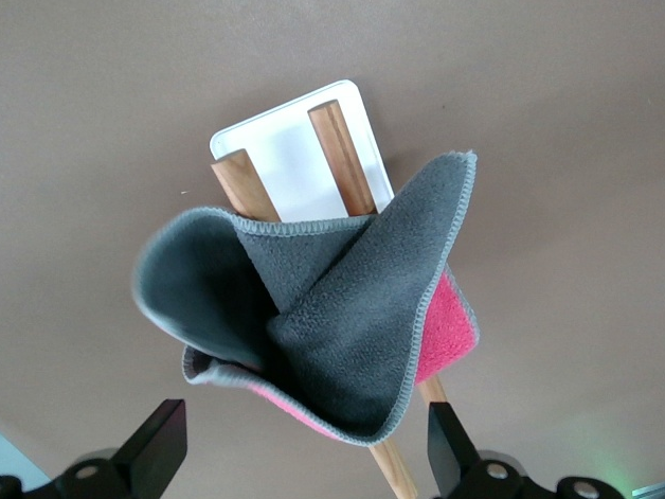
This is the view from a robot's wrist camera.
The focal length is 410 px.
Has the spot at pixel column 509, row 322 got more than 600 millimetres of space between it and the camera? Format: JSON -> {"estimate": false}
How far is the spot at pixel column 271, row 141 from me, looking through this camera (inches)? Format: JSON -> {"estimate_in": 10.9}
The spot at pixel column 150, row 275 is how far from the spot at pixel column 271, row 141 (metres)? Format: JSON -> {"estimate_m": 0.142}
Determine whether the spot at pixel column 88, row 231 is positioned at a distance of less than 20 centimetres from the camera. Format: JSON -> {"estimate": false}
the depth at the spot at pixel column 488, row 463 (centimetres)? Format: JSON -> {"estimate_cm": 10.7}
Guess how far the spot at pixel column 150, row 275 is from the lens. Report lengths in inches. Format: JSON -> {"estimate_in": 6.6}
